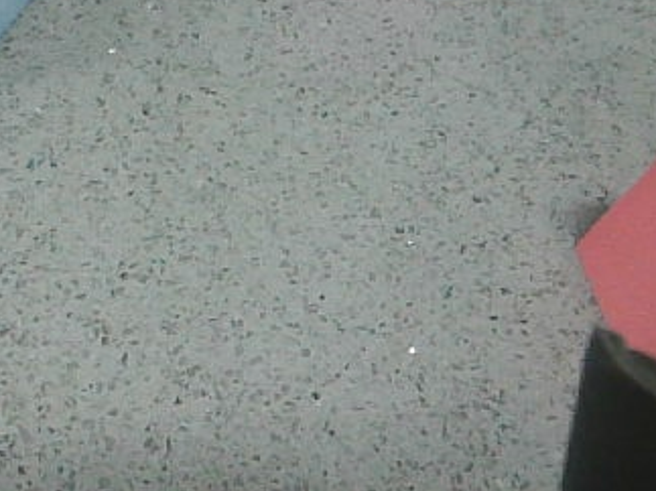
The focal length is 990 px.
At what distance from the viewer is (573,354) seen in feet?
1.07

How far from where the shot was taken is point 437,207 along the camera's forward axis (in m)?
0.34

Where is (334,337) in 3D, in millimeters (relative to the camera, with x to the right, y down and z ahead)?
(2, 28, 309)

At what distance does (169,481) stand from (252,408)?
3.2 centimetres

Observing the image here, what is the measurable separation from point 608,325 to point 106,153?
17.1cm

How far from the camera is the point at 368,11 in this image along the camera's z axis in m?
0.38

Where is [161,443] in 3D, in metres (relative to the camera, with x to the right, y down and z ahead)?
(-0.047, 0.056, 0.281)

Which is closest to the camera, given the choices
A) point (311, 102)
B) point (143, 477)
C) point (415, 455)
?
point (143, 477)

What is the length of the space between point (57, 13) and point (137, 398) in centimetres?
14.7

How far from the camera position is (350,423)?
298 mm

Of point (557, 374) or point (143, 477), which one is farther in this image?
point (557, 374)

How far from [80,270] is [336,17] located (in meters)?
0.14

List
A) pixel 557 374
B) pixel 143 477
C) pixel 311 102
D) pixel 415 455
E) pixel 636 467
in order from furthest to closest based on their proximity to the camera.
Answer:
pixel 311 102 > pixel 557 374 > pixel 415 455 > pixel 143 477 > pixel 636 467

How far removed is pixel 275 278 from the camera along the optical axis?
0.31m

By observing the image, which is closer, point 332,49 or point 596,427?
point 596,427

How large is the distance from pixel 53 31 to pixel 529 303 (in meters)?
0.19

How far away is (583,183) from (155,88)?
6.02 inches

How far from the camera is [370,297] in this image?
0.32 meters

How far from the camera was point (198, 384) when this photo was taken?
0.957 feet

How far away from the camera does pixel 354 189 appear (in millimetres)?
338

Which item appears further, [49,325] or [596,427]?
[49,325]

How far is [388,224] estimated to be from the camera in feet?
1.10

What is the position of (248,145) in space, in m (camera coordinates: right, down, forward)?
(-0.027, -0.034, 0.336)
